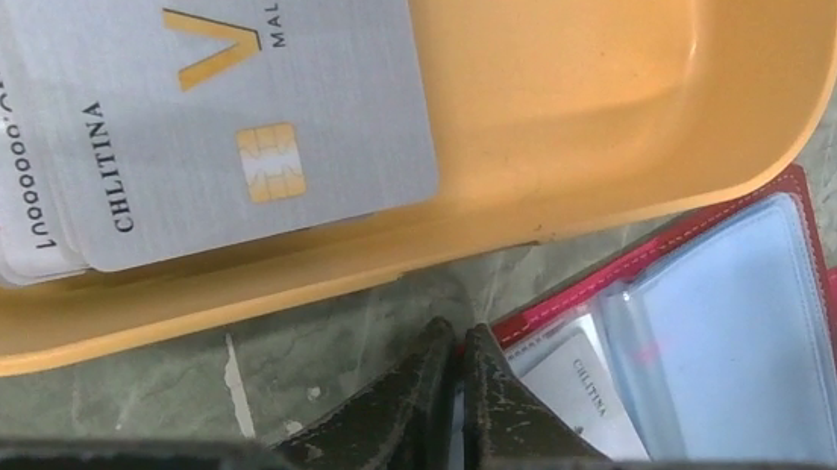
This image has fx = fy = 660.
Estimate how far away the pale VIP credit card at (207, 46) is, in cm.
9.2
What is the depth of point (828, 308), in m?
0.202
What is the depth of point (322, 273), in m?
0.099
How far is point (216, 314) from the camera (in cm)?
8.8
